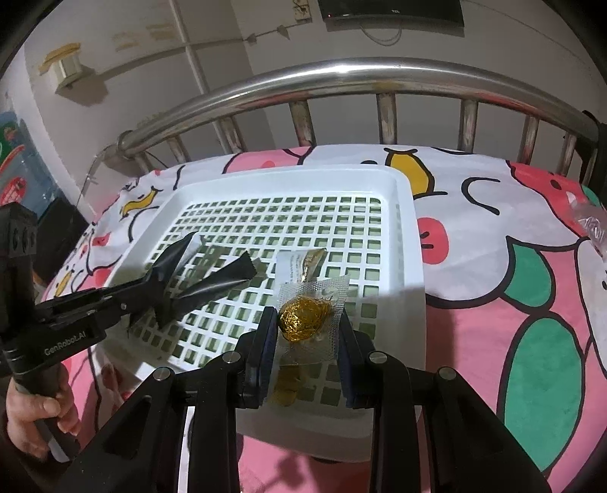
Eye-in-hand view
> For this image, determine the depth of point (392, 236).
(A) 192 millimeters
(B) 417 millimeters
A
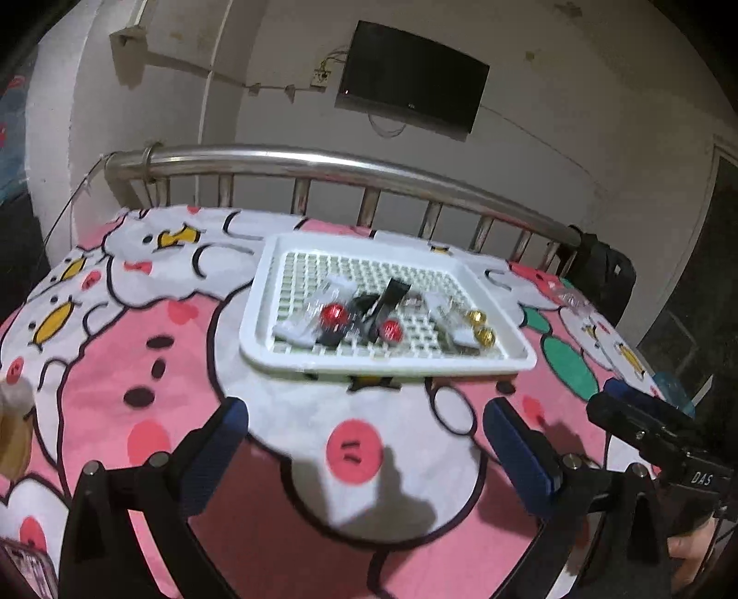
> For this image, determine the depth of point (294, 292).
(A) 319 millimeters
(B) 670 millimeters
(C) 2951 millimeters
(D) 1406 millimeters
A
